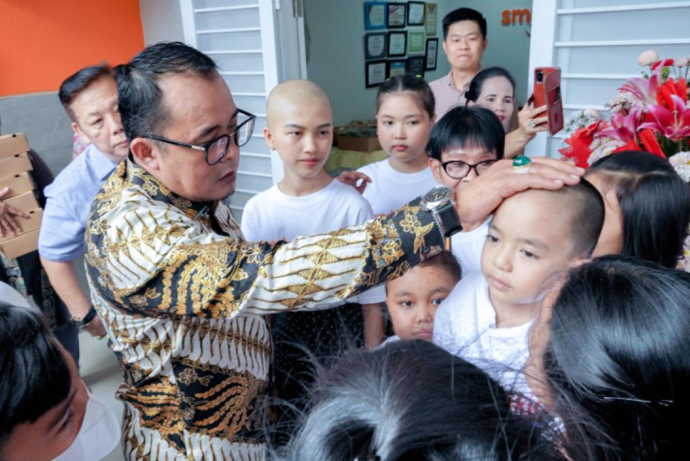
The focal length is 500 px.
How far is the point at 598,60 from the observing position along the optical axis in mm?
2302

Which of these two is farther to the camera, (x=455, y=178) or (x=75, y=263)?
(x=75, y=263)

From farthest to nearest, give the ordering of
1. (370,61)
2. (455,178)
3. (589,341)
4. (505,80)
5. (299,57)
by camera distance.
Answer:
(370,61), (299,57), (505,80), (455,178), (589,341)

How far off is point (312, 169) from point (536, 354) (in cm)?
109

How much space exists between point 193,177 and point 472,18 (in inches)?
82.9

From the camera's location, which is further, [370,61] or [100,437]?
[370,61]

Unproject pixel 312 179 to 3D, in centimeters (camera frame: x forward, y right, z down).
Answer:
(174, -11, -18)

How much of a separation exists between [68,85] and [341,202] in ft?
3.55

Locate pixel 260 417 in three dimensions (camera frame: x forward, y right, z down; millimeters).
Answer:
(1162, -197, 435)

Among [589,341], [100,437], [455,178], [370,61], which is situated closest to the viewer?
[589,341]

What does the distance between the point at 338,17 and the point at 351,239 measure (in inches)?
187

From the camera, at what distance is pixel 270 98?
1.75 metres

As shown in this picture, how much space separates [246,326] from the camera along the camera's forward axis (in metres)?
1.13

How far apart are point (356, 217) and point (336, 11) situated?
13.1ft

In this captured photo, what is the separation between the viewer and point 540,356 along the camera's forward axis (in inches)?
29.1

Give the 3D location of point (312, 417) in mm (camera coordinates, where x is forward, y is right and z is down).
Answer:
(479, -31, 179)

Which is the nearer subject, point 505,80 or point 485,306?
point 485,306

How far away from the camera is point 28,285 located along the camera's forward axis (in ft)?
7.58

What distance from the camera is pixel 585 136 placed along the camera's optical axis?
132 cm

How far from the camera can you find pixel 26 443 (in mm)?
779

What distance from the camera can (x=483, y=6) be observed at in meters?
6.67

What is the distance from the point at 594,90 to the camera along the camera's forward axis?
2.33m

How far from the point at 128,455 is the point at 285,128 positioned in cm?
106
